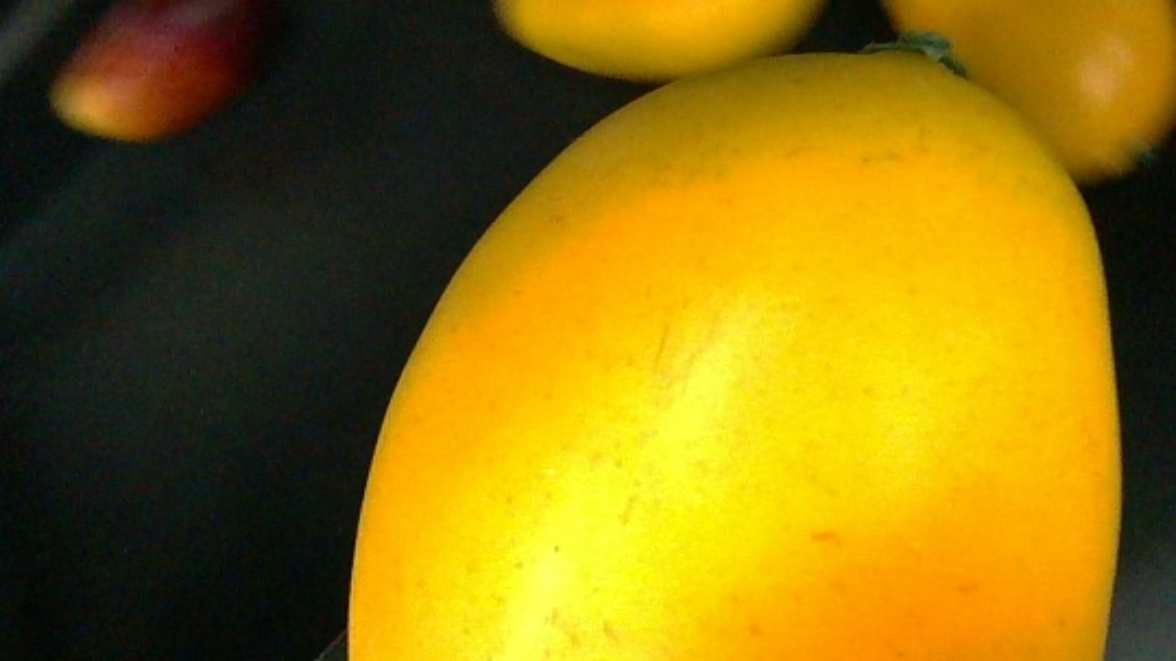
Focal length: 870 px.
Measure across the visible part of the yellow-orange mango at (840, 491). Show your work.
True span ≈ 6.1 cm
Opposite edges: (365, 491), (1120, 491)
Span in pixels = 1120 − 365 = 755 px
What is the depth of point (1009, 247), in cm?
6.3
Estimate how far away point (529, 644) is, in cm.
6.0
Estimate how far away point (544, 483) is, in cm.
6.1
